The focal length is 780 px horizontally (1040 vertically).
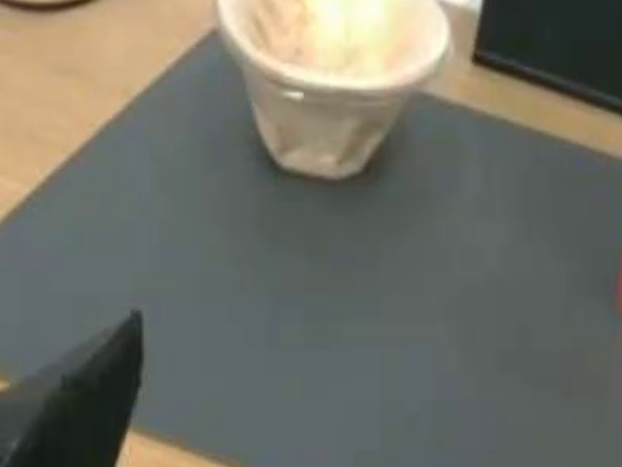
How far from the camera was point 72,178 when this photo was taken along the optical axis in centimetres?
44.3

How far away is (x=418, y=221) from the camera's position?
0.474m

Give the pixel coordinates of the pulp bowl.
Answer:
(333,59)

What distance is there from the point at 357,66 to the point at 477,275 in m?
0.178

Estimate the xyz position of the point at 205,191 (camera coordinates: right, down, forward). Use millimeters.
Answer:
(-59, -17, 455)

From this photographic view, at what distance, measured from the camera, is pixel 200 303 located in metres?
0.376

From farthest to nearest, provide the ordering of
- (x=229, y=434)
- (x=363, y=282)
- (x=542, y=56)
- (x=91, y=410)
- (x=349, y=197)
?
(x=542, y=56), (x=349, y=197), (x=363, y=282), (x=229, y=434), (x=91, y=410)

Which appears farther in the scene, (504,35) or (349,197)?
(504,35)

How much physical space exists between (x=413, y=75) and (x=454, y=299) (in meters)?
0.098

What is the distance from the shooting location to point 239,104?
0.555m

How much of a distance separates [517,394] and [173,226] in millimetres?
189

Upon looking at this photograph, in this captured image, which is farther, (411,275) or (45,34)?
(45,34)

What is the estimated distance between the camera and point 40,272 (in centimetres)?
37.4

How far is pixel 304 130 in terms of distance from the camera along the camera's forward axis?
0.459 meters

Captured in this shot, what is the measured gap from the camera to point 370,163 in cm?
52.3

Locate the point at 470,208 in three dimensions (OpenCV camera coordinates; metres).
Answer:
(0.102, -0.012, 0.501)

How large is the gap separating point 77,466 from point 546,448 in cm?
27.0

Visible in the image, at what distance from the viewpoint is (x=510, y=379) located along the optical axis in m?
0.371
